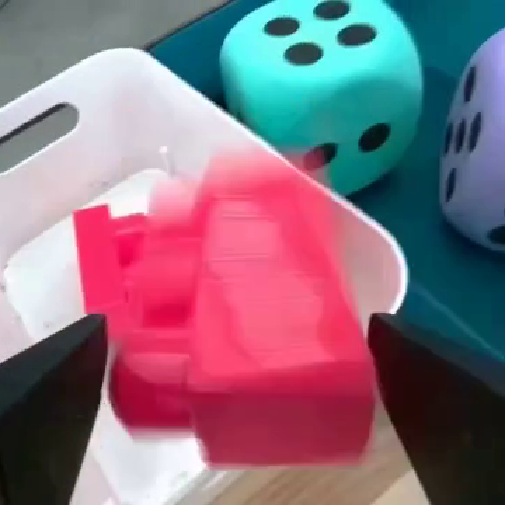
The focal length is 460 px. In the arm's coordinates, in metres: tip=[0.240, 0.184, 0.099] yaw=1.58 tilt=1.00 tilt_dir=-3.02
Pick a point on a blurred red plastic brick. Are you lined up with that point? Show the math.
Blurred red plastic brick: pixel (236, 330)
Where the gripper would land if lowered vertically: (245, 336)
Gap right in the picture ≈ -0.001 m
Gap up in the picture ≈ -0.004 m
Picture right, in the arm's axes = (cos(yaw), sin(yaw)) = (cos(1.58), sin(1.58)) = (-0.009, 1.000)
Picture up, in the arm's axes = (-sin(yaw), cos(yaw)) = (-1.000, -0.009)
Move = gap right × picture right + gap up × picture up = -0.001 × (-0.009, 1.000) + (-0.004) × (-1.000, -0.009) = (0.004, -0.001) m
New position = tip + move = (0.240, 0.184) + (0.004, -0.001) = (0.244, 0.183) m
Distance to move = √(0.004² + (-0.001)²) = 0.004 m
Lined up (within 0.02 m)? 0.004 < 0.02, so yes
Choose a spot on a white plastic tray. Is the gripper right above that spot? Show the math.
White plastic tray: pixel (34, 156)
Where the gripper would land if lowered vertically: (245, 336)
Gap right in the picture ≈ -0.111 m
Gap up in the picture ≈ 0.139 m
Picture right, in the arm's axes = (cos(yaw), sin(yaw)) = (cos(1.58), sin(1.58)) = (-0.009, 1.000)
Picture up, in the arm's axes = (-sin(yaw), cos(yaw)) = (-1.000, -0.009)
Move = gap right × picture right + gap up × picture up = -0.111 × (-0.009, 1.000) + 0.139 × (-1.000, -0.009) = (-0.138, -0.112) m
New position = tip + move = (0.240, 0.184) + (-0.138, -0.112) = (0.102, 0.072) m
Distance to move = √((-0.138)² + (-0.112)²) = 0.178 m
Lined up (within 0.02 m)? 0.178 ≥ 0.02, so no
